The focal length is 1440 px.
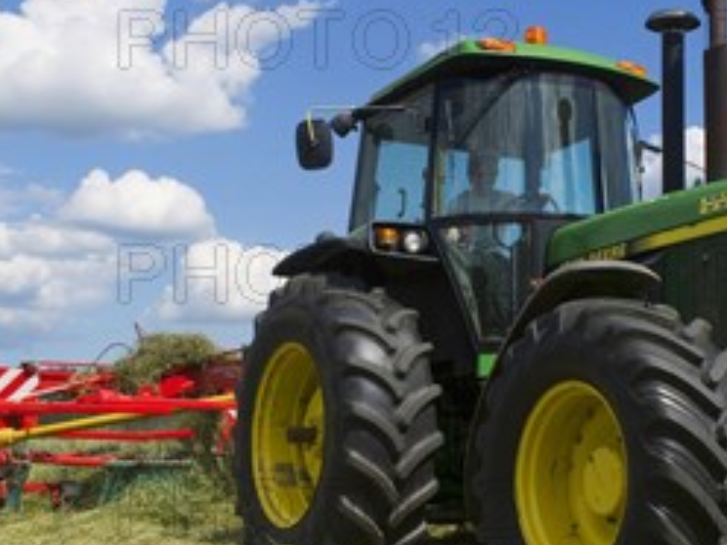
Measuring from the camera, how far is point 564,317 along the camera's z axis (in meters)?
5.54

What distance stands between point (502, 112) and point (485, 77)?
22 centimetres

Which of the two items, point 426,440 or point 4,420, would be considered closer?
point 426,440

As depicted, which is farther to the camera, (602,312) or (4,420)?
(4,420)

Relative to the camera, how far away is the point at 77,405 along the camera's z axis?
9.86 m

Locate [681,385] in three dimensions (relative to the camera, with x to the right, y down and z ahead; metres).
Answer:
(1.12, 0.40, 5.02)

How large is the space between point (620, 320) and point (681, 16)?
6.87 ft

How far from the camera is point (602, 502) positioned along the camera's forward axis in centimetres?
551

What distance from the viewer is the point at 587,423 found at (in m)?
5.75

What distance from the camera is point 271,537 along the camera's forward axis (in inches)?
303

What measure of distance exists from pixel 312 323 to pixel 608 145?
1.78 metres

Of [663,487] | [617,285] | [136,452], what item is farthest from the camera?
[136,452]

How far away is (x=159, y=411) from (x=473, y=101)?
362 cm

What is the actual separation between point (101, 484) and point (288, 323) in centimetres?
329

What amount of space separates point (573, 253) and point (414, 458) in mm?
1251

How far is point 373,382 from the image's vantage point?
6998 millimetres

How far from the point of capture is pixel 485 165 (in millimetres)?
7398

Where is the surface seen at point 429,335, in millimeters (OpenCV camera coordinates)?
(354, 338, 7705)

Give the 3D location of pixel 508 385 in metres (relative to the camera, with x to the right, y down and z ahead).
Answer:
(0.58, 0.45, 5.76)

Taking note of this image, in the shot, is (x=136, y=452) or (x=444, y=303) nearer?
(x=444, y=303)

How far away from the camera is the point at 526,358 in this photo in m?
5.68

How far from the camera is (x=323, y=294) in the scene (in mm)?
7561

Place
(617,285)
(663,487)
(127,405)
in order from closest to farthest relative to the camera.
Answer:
(663,487), (617,285), (127,405)
